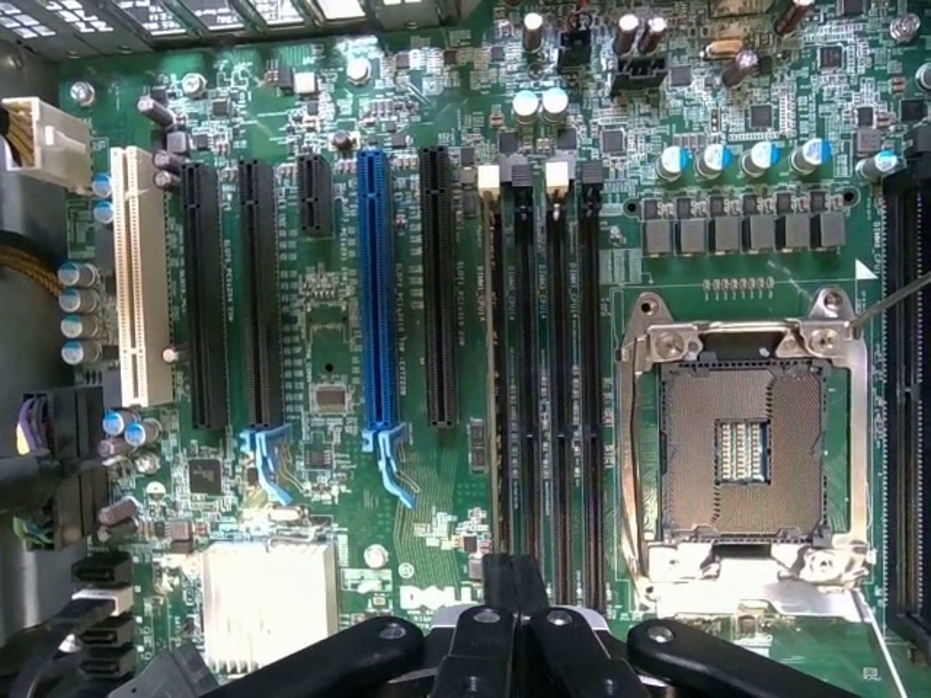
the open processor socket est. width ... 7.7 cm
